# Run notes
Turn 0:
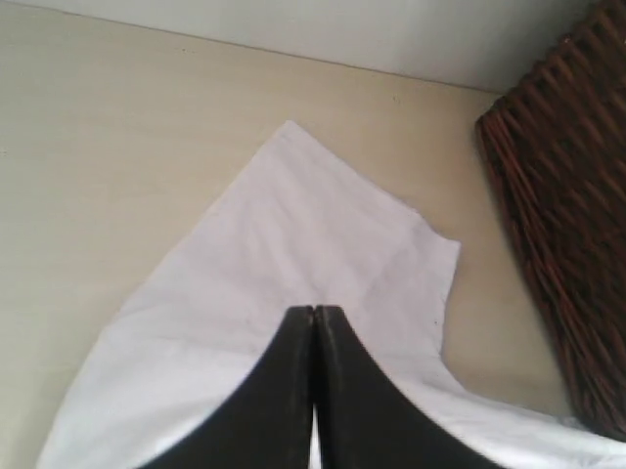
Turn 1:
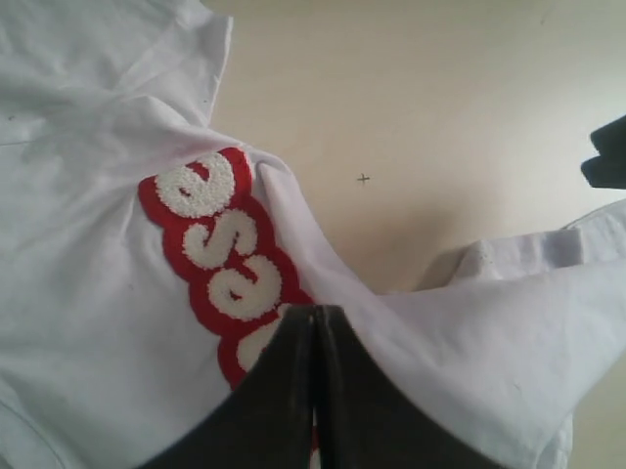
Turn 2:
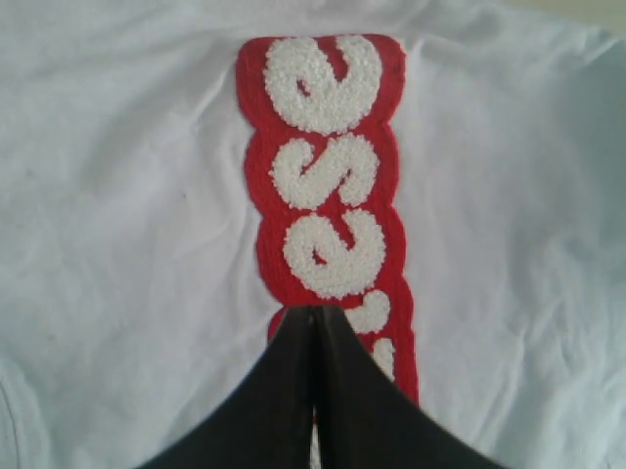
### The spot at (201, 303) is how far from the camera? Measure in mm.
185 millimeters

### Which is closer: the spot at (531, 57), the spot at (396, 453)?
the spot at (396, 453)

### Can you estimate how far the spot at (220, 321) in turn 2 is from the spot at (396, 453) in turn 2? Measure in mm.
134 millimeters

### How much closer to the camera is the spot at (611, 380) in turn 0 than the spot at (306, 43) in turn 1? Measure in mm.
53 millimeters

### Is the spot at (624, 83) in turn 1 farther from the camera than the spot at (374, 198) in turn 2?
yes

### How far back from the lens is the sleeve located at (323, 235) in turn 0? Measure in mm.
354 millimeters

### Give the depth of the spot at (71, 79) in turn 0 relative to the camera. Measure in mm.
354 millimeters

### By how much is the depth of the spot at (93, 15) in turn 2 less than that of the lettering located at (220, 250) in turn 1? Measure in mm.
117 millimeters

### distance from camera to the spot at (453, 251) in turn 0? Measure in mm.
380 millimeters

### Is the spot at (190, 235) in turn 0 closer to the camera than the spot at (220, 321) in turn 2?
no

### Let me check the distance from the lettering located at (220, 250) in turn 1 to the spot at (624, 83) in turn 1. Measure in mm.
391 millimeters

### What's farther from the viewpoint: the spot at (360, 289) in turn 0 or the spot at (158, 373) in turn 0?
the spot at (360, 289) in turn 0

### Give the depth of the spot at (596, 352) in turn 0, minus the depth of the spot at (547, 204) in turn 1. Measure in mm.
-53 millimeters

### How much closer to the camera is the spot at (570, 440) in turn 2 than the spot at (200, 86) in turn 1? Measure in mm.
90 millimeters

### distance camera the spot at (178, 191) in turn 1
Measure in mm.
283 millimeters

